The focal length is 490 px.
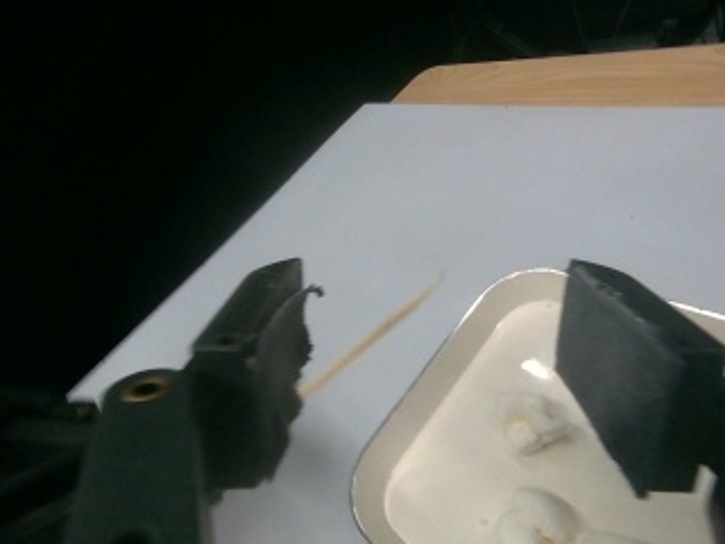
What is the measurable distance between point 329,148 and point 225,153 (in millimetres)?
429

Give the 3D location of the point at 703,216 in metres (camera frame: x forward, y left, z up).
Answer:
(0.235, -0.169, 0.028)

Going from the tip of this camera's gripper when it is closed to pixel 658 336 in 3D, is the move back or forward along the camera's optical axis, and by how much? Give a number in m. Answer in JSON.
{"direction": "back", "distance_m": 0.040}

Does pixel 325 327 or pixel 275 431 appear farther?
pixel 325 327

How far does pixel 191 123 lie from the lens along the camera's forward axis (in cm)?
84.8

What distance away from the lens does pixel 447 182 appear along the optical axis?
36.8cm

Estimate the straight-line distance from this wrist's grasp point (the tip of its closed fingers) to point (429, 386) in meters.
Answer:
0.139

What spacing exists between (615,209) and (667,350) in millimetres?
224

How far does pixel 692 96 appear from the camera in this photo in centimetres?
31.9

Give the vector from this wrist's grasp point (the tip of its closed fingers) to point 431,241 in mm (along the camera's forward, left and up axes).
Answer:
(221, -33, 27)

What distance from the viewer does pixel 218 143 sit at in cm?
87.7

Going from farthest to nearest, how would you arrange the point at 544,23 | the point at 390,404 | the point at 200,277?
1. the point at 544,23
2. the point at 200,277
3. the point at 390,404

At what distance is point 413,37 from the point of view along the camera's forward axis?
3.776 feet

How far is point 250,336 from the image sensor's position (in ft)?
0.253

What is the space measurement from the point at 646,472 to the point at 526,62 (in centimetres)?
46.9

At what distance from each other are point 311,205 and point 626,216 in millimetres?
275

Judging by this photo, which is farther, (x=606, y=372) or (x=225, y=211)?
(x=225, y=211)

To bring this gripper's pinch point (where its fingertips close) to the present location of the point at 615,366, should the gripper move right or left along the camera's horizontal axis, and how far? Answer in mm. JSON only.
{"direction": "right", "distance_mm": 30}

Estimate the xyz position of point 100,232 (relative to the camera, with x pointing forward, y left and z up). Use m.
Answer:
(0.796, 0.414, 0.063)

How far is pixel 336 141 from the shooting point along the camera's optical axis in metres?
0.522

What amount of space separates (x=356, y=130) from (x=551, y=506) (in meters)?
0.413

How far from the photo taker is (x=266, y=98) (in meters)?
0.929

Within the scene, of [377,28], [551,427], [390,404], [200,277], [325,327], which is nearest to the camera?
[551,427]

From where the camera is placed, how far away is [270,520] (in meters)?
0.254

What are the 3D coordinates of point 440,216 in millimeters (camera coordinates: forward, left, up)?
(345, -55, 39)

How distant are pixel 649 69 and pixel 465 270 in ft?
0.747

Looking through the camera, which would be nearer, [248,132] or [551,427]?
[551,427]
